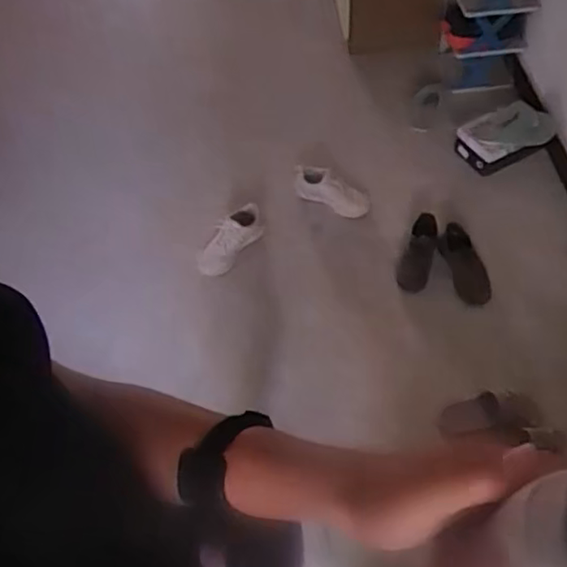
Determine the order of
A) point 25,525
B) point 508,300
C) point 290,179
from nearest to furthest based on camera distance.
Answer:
point 25,525, point 508,300, point 290,179

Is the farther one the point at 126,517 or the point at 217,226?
the point at 217,226

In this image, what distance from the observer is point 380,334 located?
1.812m

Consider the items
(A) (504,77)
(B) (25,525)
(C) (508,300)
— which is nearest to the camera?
(B) (25,525)

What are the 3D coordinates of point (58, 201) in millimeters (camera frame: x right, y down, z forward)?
(-727, -266, 1914)

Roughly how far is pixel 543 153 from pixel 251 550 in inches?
79.86

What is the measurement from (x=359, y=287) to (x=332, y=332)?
176 millimetres

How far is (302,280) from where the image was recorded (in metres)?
1.885

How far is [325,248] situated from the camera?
194.6 centimetres

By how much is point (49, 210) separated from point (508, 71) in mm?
1826

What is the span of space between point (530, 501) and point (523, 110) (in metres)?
2.203

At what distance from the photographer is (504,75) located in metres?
2.404

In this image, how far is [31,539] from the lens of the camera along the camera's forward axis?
0.357m

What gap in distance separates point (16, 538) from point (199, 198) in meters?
1.703

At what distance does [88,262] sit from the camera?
1865 mm

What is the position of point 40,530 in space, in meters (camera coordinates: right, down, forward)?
(-0.148, 0.150, 0.361)

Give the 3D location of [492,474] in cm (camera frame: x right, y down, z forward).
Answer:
(8.7, 7.9, 24.6)

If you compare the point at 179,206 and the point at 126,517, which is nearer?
the point at 126,517

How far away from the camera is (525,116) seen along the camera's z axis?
215.4 centimetres

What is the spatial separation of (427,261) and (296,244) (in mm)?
420

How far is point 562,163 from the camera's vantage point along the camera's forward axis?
2.022 m

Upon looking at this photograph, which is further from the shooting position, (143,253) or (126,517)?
(143,253)

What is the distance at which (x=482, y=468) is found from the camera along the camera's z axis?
0.250 metres
